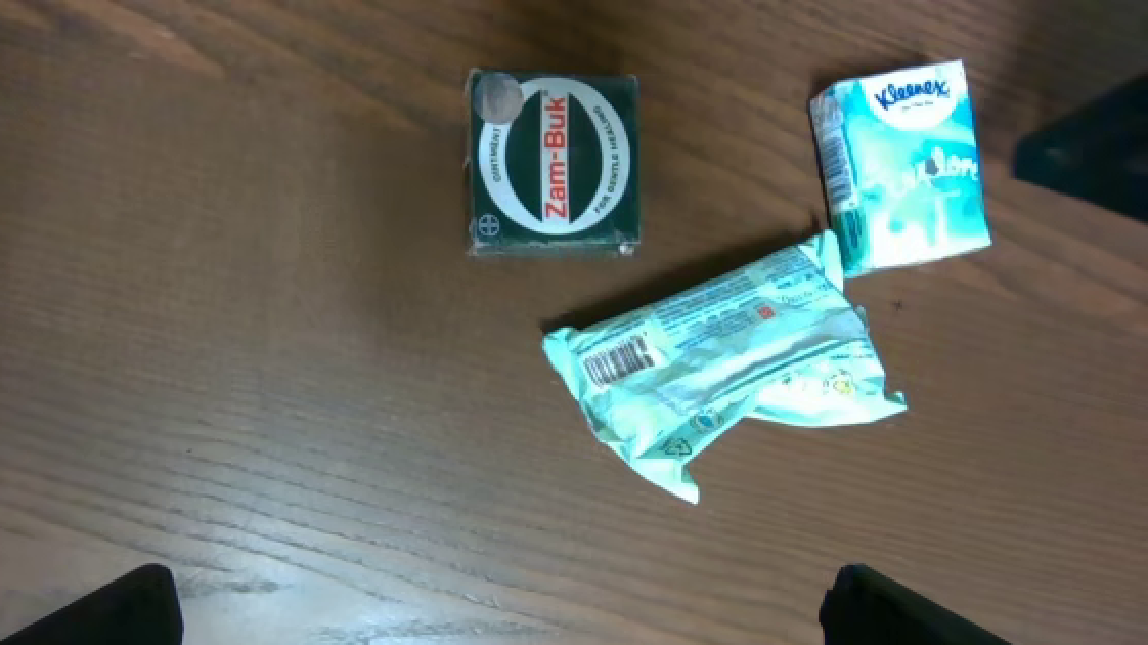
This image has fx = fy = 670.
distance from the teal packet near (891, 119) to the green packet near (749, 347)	10.9 cm
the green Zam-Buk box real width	6.1 cm
